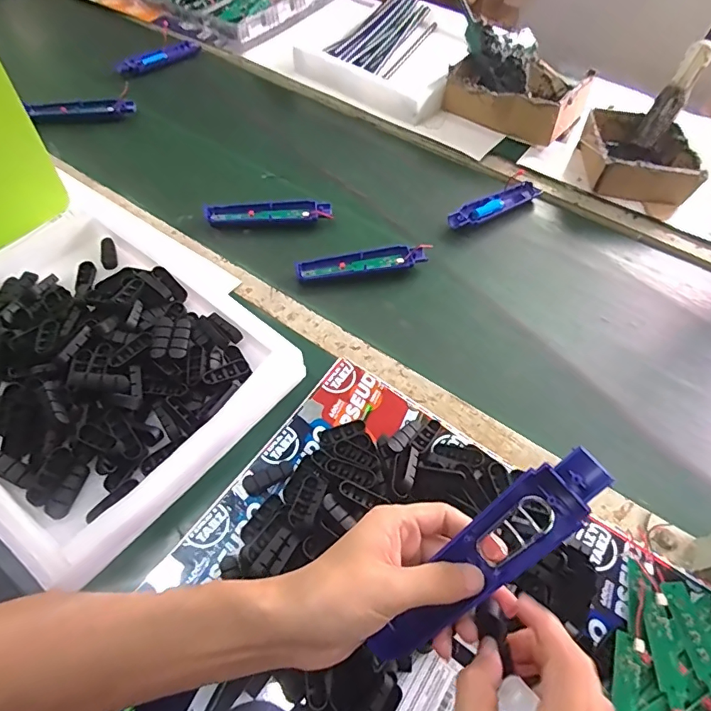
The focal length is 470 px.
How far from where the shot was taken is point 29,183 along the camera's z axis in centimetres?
56.5

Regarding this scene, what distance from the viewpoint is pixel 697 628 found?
1.253 ft

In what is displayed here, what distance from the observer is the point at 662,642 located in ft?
1.23

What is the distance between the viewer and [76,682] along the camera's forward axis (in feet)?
0.92

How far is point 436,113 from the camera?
84.4cm

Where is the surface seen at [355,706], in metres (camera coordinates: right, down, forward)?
(0.000, 0.254, 0.343)

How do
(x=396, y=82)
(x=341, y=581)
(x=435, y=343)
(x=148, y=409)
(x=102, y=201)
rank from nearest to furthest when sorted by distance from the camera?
(x=341, y=581), (x=148, y=409), (x=435, y=343), (x=102, y=201), (x=396, y=82)

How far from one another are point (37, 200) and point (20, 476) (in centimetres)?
37.2

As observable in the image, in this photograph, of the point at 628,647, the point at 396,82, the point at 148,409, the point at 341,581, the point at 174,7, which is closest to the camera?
the point at 341,581

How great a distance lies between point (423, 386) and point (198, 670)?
33.5 centimetres

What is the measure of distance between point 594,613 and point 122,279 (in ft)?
1.87

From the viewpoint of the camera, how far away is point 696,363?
1.861 feet

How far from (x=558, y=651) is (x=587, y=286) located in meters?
0.51

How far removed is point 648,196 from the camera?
2.335ft

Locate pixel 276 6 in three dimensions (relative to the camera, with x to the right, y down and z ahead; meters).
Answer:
(-0.176, -0.780, 1.058)

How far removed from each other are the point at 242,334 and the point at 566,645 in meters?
0.40

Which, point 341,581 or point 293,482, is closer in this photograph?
point 341,581

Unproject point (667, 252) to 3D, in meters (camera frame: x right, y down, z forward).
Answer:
(0.461, -0.153, 0.699)

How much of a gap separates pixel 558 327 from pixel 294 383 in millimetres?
343

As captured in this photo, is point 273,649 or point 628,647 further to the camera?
point 628,647

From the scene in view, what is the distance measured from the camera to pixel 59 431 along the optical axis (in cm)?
43.3

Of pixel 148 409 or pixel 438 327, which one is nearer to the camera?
pixel 148 409

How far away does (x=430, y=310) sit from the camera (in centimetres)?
59.4
